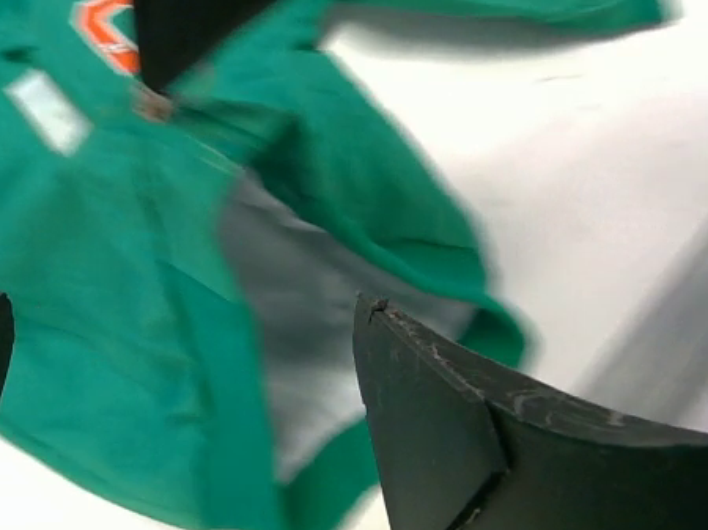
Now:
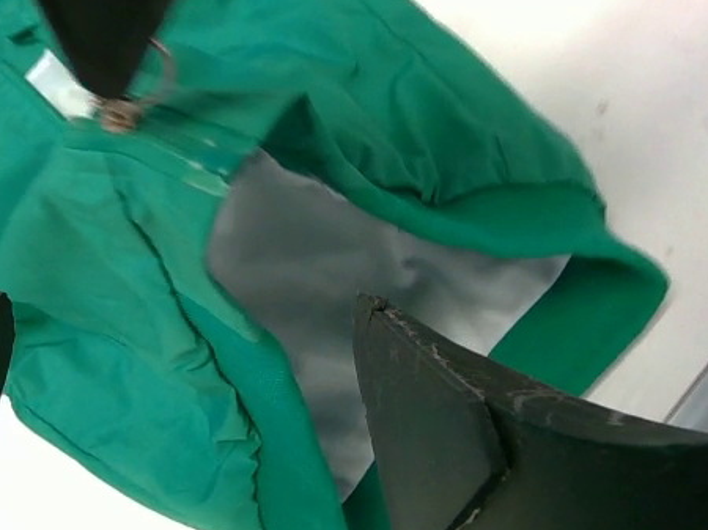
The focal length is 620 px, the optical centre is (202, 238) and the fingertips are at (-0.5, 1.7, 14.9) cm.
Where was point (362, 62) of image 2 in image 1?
[322, 127]
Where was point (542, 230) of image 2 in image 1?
[451, 284]
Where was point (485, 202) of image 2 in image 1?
[414, 249]
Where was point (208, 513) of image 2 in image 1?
[147, 492]
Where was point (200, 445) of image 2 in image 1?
[155, 430]
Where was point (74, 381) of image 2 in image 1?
[29, 372]
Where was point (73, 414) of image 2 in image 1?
[22, 400]
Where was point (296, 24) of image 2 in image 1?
[270, 90]
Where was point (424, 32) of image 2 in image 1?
[374, 114]
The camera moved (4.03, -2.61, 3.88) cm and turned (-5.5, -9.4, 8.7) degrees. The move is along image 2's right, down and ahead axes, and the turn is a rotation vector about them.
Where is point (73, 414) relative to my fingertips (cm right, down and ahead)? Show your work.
Match in image 1: (22, 400)
Lens distortion: small
With the camera's turn undone = (22, 400) rotated by (5.5, 9.4, -8.7) degrees = (151, 350)
Shift in x = 151 - 73 = 78 px
Pixels from centre = 151 - 202 = -51 px
Depth = (focal length · move right - pixels from centre · move ahead) / shift = (620 · 4.03 - (-51) · 3.88) / 78 = (2498.6 - (-197.88)) / 78 = 2696.48 / 78 = 34.6 cm
Right of the camera = (x - centre x) · depth / focal length = (73 - 202) · 34.6 / 620 = -7.2 cm
Down from the camera = (y - centre y) · depth / focal length = (414 - 238) · 34.6 / 620 = 9.8 cm
From the fingertips = (right, down, depth) - fingertips = (-7.2, 9.8, 34.6) - (-0.5, 1.7, 14.9) = (-6.7, 8.1, 19.7) cm
Is that point where the fingertips would close? no
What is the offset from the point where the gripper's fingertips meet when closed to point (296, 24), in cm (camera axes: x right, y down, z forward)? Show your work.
Match in image 1: (270, 90)
Lens distortion: small
With the camera's turn undone = (270, 90) rotated by (5.5, 9.4, -8.7) degrees = (349, 3)
Shift in x = 349 - 296 = 53 px
Pixels from centre = 349 - 202 = 147 px
Depth = (focal length · move right - pixels from centre · move ahead) / shift = (620 · 4.03 - 147 · 3.88) / 53 = (2498.6 - 570.36) / 53 = 1928.24 / 53 = 36.4 cm
Right of the camera ≈ 5.6 cm
Down from the camera ≈ -12.7 cm
From the fingertips = (right, down, depth) - fingertips = (5.6, -12.7, 36.4) - (-0.5, 1.7, 14.9) = (6.1, -14.4, 21.5) cm
Is that point where the fingertips would close? no
